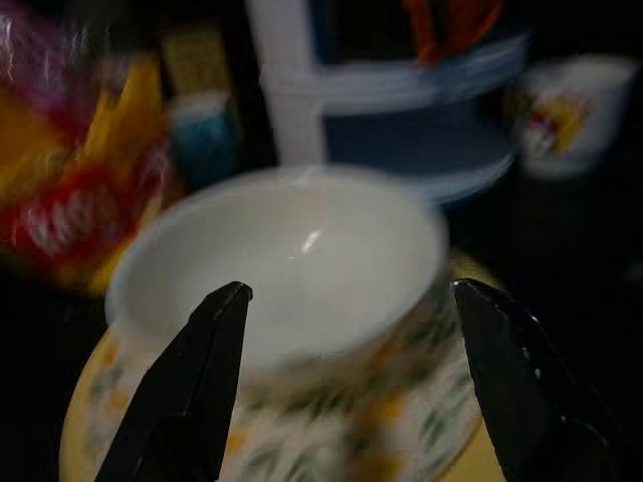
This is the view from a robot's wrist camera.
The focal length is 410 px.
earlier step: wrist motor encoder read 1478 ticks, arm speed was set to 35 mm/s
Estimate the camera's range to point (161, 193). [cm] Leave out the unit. 30.2
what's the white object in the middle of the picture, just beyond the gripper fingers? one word bowl
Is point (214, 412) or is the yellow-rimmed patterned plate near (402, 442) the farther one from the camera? yellow-rimmed patterned plate near (402, 442)
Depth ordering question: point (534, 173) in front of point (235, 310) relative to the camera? No.
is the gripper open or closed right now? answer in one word open
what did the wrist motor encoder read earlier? 1478 ticks
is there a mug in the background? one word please yes
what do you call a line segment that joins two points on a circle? it's called a chord.
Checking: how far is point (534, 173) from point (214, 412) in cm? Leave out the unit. 37.0
